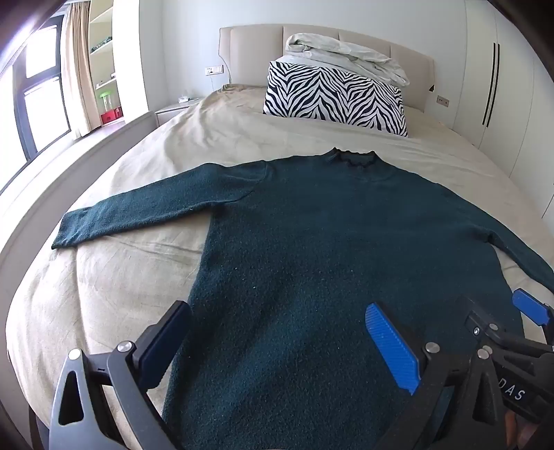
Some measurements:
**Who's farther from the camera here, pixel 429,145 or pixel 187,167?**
Pixel 429,145 is more distant.

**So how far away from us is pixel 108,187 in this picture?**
Somewhere near 348 millimetres.

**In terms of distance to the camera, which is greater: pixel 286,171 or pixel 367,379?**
Pixel 286,171 is the farther one.

